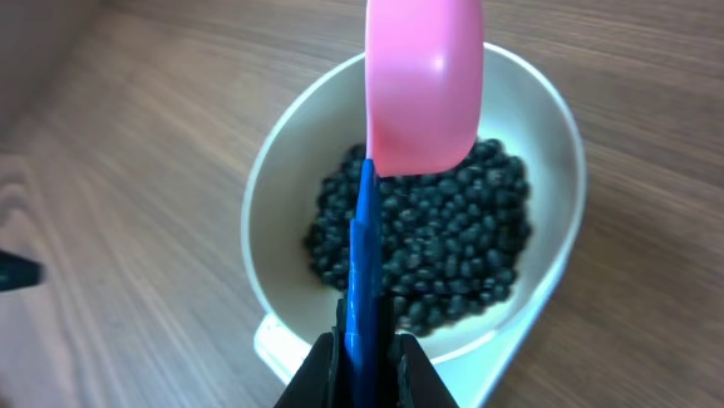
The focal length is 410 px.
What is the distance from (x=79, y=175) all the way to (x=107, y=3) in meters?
0.358

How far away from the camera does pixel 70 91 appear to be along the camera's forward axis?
63.5cm

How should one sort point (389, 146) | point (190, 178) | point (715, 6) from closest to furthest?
point (389, 146)
point (715, 6)
point (190, 178)

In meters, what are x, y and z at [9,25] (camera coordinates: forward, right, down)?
(0.644, -0.553, -0.279)

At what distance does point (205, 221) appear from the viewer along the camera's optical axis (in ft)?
1.281

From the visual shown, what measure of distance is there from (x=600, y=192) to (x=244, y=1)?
0.458 m

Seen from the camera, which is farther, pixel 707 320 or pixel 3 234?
pixel 3 234

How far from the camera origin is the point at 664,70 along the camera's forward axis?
251 mm

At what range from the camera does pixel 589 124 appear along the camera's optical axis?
0.261 m

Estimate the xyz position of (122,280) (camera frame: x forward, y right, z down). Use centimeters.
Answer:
(41.5, -24.4, 7.8)

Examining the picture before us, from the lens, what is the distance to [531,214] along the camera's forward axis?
0.696 ft

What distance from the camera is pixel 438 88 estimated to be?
0.116 metres

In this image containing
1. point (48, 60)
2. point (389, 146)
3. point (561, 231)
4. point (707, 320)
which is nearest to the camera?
point (389, 146)

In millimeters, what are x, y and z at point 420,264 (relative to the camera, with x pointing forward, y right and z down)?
(216, 31, 32)

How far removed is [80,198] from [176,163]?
0.542 feet

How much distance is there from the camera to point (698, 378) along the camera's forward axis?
0.193 meters

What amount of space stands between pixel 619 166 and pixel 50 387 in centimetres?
53.6

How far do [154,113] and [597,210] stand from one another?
0.487 meters

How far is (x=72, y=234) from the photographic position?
19.19 inches

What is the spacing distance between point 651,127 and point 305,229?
0.220m

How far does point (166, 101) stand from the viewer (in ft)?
1.636

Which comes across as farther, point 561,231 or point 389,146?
point 561,231

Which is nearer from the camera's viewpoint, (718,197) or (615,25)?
(718,197)
